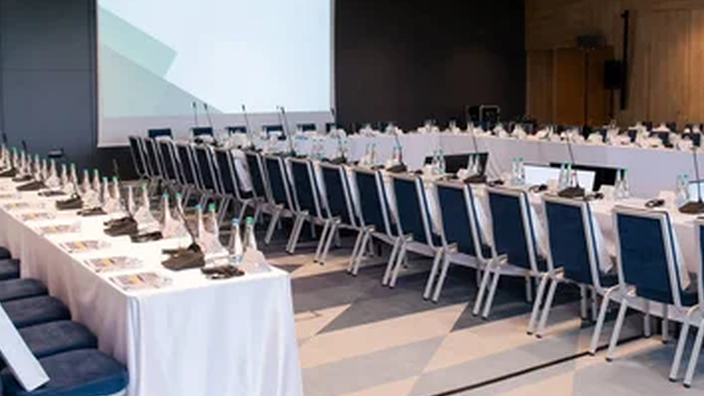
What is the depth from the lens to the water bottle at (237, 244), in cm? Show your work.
Edges: (236, 217), (236, 265)
True size across the view ≈ 22.3 cm
Apparent size = 265 − 217 = 48 px
Focal length ≈ 840 px
Distance = focal length × true size / apparent size = 840 × 22.3 / 48 = 390.2 cm
